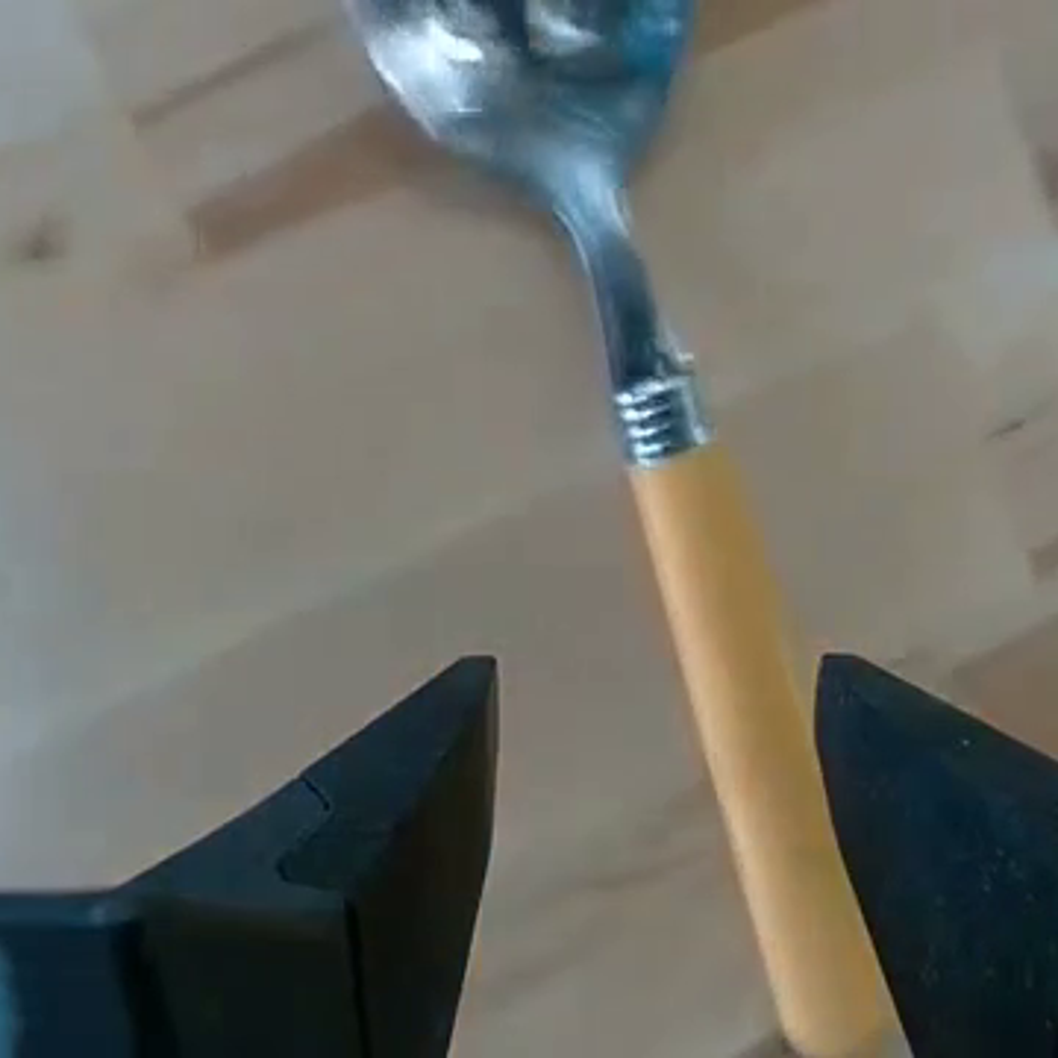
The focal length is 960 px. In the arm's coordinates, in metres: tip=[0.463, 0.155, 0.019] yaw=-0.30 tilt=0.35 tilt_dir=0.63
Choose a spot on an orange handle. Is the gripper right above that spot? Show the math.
Orange handle: pixel (721, 662)
Going straight down, the gripper lands at: (614, 659)
Gap right in the picture: about 0.015 m
Gap up in the picture: about -0.001 m
Picture right, in the arm's axes = (cos(yaw), sin(yaw)) = (cos(-0.30), sin(-0.30)) = (0.955, -0.296)
Picture up, in the arm's axes = (-sin(yaw), cos(yaw)) = (0.296, 0.955)
Move = gap right * picture right + gap up * picture up = 0.015 * (0.955, -0.296) + (-0.001) * (0.296, 0.955) = (0.014, -0.005) m
Target = tip + move = (0.463, 0.155) + (0.014, -0.005) = (0.477, 0.150) m
Length of the move = sqrt(0.014^2 + (-0.005)^2) = 0.015 m
Lined up (within 0.02 m)? 0.015 < 0.02, so yes
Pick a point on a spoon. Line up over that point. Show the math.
Spoon: pixel (639, 398)
Going straight down, the gripper lands at: (614, 659)
Gap right in the picture: about 0.002 m
Gap up in the picture: about 0.036 m
Picture right, in the arm's axes = (cos(yaw), sin(yaw)) = (cos(-0.30), sin(-0.30)) = (0.955, -0.296)
Picture up, in the arm's axes = (-sin(yaw), cos(yaw)) = (0.296, 0.955)
Move = gap right * picture right + gap up * picture up = 0.002 * (0.955, -0.296) + 0.036 * (0.296, 0.955) = (0.013, 0.034) m
Target = tip + move = (0.463, 0.155) + (0.013, 0.034) = (0.476, 0.189) m
Length of the move = sqrt(0.013^2 + 0.034^2) = 0.036 m
Lined up before the move (within 0.02 m)? 0.036 >= 0.02, so no
